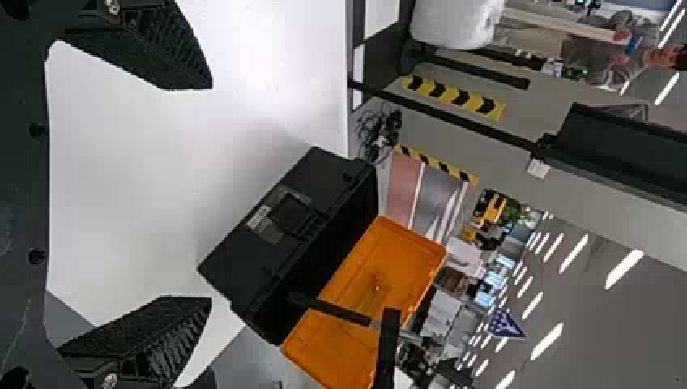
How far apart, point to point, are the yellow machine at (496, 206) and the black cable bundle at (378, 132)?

9.096 m

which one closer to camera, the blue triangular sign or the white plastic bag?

The white plastic bag

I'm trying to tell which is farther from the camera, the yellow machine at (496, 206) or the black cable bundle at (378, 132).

The yellow machine

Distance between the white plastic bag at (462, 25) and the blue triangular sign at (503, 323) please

4.284 m

